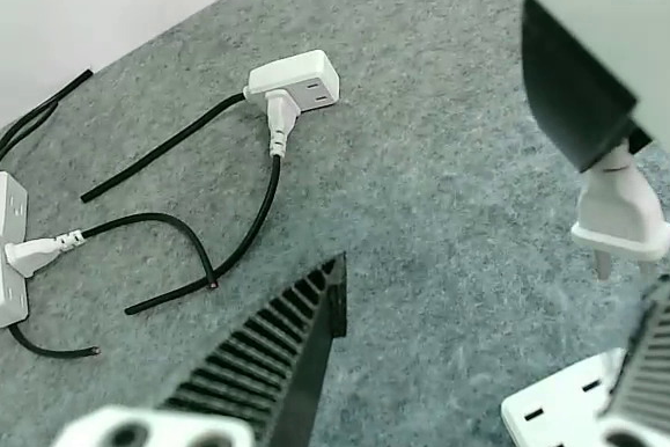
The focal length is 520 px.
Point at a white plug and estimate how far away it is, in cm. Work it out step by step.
Pixel: (619, 222)
Endpoints: (578, 241), (654, 193)
Apparent size = sqrt((654 - 578)**2 + (241 - 193)**2) = 90 px
True size ~ 2.2 cm
Depth = focal length * true size / apparent size = 520 * 2.2 / 90 = 12.7 cm
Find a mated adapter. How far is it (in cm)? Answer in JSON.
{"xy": [302, 85], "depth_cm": 29.6}
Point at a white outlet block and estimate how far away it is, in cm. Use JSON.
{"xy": [562, 422], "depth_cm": 17.1}
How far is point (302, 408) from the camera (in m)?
0.098
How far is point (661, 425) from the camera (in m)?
0.075
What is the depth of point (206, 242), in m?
0.287
